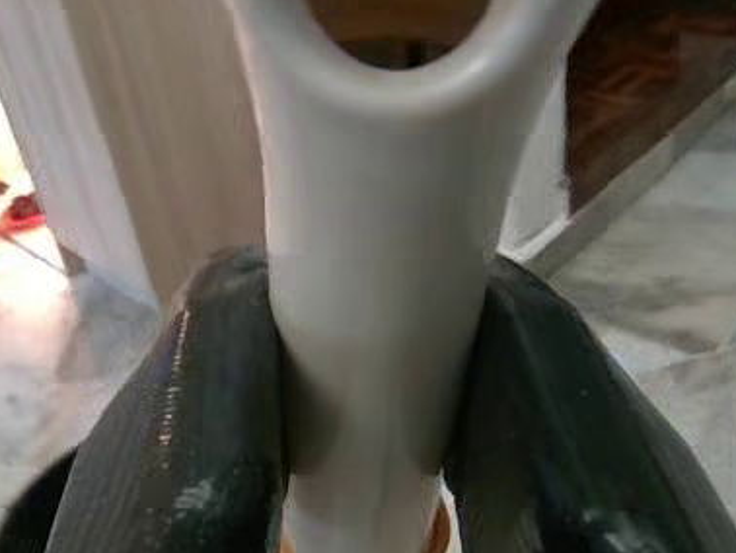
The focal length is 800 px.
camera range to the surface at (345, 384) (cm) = 7.8
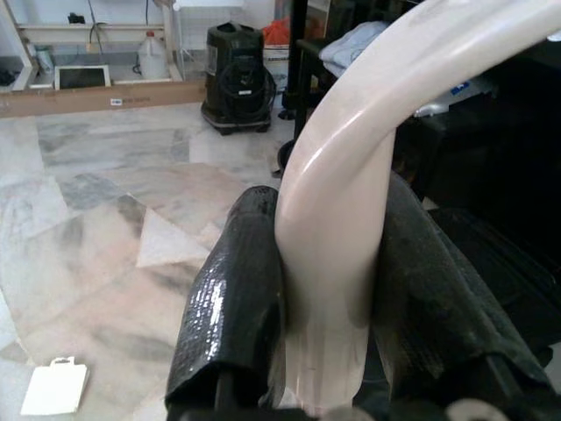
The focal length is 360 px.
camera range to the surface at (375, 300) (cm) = 7.0
